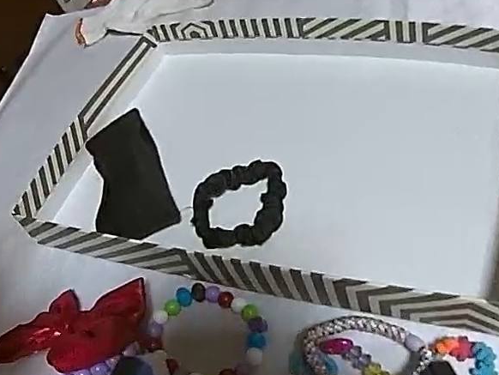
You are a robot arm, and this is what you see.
- Measure the width of the black scrunchie at <219, 183> from the image. In cm, please. Leave out the unit.
= 6
- How far does the striped tray lie from the point of view of this shot (cm)? Leave out the unit.
= 24
- Calculate the distance from the striped tray at <477, 314> to the red bow at <77, 337>. In cm, please. Leave out the unit.
= 20
